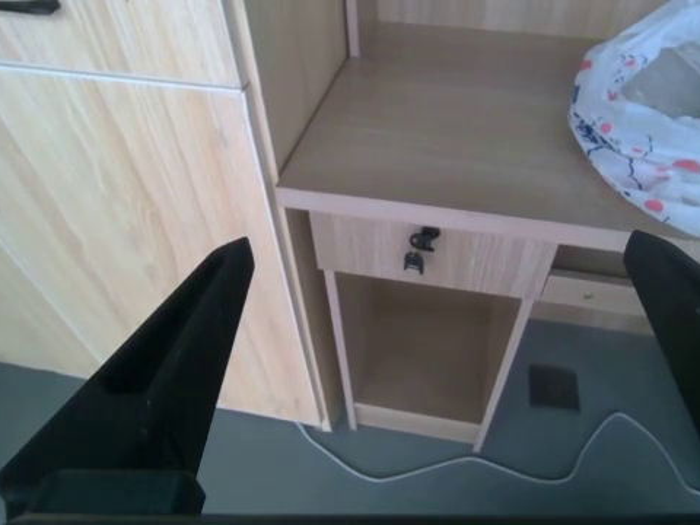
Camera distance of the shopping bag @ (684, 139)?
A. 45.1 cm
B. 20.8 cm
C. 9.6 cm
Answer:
A
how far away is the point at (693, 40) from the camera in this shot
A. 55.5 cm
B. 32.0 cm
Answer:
A
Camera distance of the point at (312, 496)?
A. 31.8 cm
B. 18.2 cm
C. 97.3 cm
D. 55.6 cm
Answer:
C
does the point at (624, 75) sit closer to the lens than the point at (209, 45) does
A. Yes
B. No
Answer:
B
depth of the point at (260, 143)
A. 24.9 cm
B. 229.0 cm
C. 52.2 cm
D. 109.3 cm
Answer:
C
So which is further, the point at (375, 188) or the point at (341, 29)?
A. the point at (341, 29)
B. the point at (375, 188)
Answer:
A
